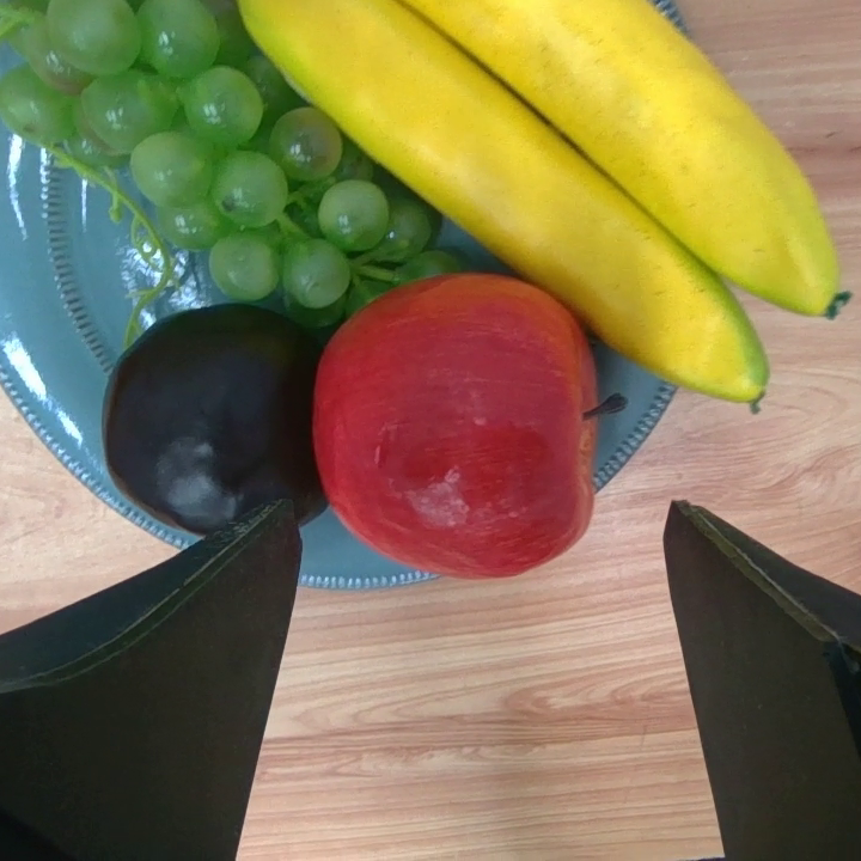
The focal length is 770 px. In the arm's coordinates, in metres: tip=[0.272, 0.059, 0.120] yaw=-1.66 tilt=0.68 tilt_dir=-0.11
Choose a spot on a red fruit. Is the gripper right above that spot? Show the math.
Red fruit: pixel (458, 386)
Spot straight below the gripper: (480, 488)
Gap right in the picture: about -0.005 m
Gap up in the picture: about 0.022 m
Picture right, in the arm's axes = (cos(yaw), sin(yaw)) = (cos(-1.66), sin(-1.66)) = (-0.089, -0.996)
Picture up, in the arm's axes = (-sin(yaw), cos(yaw)) = (0.996, -0.089)
Move = gap right * picture right + gap up * picture up = -0.005 * (-0.089, -0.996) + 0.022 * (0.996, -0.089) = (0.022, 0.003) m
New position = tip + move = (0.272, 0.059) + (0.022, 0.003) = (0.294, 0.062) m
Distance to move = sqrt(0.022^2 + 0.003^2) = 0.022 m
Lined up (within 0.02 m)? 0.022 >= 0.02, so no
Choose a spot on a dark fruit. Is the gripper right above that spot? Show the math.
Dark fruit: pixel (208, 396)
Spot straight below the gripper: (480, 488)
Gap right in the picture: about -0.066 m
Gap up in the picture: about 0.017 m
Picture right, in the arm's axes = (cos(yaw), sin(yaw)) = (cos(-1.66), sin(-1.66)) = (-0.089, -0.996)
Picture up, in the arm's axes = (-sin(yaw), cos(yaw)) = (0.996, -0.089)
Move = gap right * picture right + gap up * picture up = -0.066 * (-0.089, -0.996) + 0.017 * (0.996, -0.089) = (0.023, 0.064) m
New position = tip + move = (0.272, 0.059) + (0.023, 0.064) = (0.295, 0.123) m
Distance to move = sqrt(0.023^2 + 0.064^2) = 0.068 m
Lined up (within 0.02 m)? 0.068 >= 0.02, so no
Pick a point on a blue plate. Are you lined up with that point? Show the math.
Blue plate: pixel (48, 267)
Spot straight below the gripper: (480, 488)
Gap right in the picture: about -0.127 m
Gap up in the picture: about 0.049 m
Picture right, in the arm's axes = (cos(yaw), sin(yaw)) = (cos(-1.66), sin(-1.66)) = (-0.089, -0.996)
Picture up, in the arm's axes = (-sin(yaw), cos(yaw)) = (0.996, -0.089)
Move = gap right * picture right + gap up * picture up = -0.127 * (-0.089, -0.996) + 0.049 * (0.996, -0.089) = (0.060, 0.122) m
New position = tip + move = (0.272, 0.059) + (0.060, 0.122) = (0.332, 0.181) m
Distance to move = sqrt(0.060^2 + 0.122^2) = 0.136 m
Lined up (within 0.02 m)? 0.136 >= 0.02, so no
